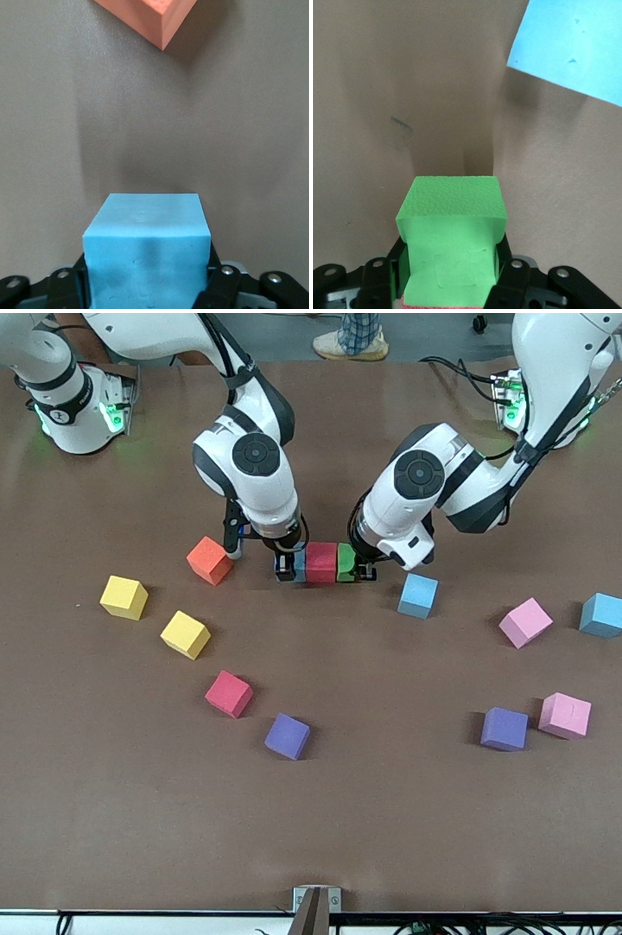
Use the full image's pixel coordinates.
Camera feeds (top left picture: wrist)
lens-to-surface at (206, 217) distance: 6.9 in.
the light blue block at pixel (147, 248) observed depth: 4.5 in.
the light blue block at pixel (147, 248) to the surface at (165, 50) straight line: 4.6 in.
